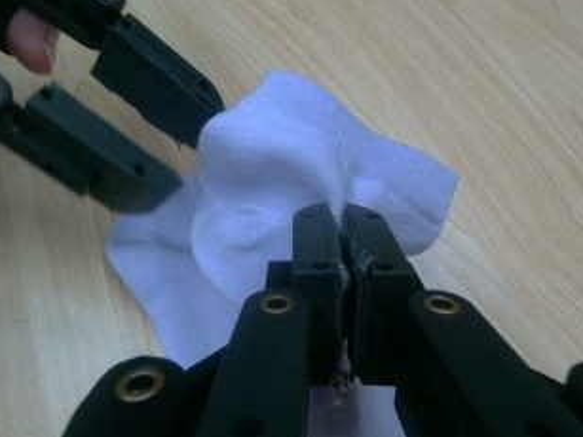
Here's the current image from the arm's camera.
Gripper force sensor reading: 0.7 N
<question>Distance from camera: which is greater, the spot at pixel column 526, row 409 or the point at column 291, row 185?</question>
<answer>The point at column 291, row 185 lies farther out.</answer>
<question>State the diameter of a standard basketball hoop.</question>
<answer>A standard basketball hoop is 18 inches (about 46 cm) in diameter.</answer>
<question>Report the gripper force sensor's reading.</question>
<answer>0.7 N</answer>
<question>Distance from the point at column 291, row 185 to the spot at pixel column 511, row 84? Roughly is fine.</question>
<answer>It comes to 7 in.</answer>
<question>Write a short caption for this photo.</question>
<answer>Black grippers handling pale lavender fabric</answer>
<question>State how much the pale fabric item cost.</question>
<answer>Can't tell its price from a photo</answer>
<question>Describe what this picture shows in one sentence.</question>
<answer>Two black grippers, one with a fingertip visible beside it, are at a pale lavender sock-like piece of fabric on a light wood-grain surface.</answer>
